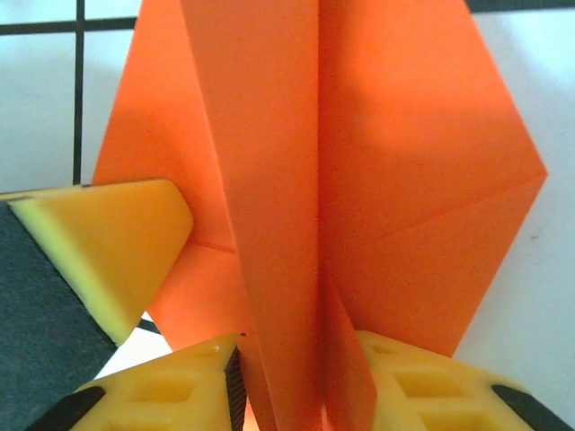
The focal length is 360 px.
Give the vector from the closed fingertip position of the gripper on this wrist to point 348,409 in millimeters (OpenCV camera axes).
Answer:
(12, 10, -11)

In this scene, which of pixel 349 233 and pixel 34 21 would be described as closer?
pixel 349 233

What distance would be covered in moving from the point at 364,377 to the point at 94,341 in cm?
5.5

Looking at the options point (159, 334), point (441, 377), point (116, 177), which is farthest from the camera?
point (159, 334)

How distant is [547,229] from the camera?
0.262 ft

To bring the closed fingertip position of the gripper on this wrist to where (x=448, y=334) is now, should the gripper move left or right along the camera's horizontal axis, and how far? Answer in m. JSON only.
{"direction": "right", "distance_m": 0.036}

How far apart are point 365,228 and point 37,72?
13.4cm

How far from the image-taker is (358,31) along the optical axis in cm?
7.6

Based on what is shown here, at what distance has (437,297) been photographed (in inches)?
3.22

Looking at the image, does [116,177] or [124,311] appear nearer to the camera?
[124,311]

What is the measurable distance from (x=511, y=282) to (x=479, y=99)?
4.3 centimetres

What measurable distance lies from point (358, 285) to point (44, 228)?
68 millimetres

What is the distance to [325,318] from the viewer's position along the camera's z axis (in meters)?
0.089

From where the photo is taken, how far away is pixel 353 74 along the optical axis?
0.259 ft

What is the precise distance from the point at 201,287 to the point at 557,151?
93mm

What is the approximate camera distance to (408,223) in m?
0.081

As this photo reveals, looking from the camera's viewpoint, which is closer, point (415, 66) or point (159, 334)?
point (415, 66)

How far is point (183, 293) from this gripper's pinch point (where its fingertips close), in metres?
0.035

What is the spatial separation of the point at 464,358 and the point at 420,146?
5.4cm

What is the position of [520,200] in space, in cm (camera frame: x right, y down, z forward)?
(5.0, -0.4, 7.5)

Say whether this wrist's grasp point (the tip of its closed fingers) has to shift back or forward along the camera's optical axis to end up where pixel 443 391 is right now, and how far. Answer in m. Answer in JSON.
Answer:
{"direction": "back", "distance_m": 0.025}

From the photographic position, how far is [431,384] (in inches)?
2.77

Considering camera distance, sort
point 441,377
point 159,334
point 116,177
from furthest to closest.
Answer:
point 159,334, point 116,177, point 441,377

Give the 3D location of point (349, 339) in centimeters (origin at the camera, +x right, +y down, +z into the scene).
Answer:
(1.4, 2.8, 8.2)

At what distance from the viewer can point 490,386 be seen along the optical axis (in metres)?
0.062

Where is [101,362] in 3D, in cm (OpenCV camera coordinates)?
(-3.9, 3.0, 7.4)

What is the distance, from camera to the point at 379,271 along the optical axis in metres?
0.084
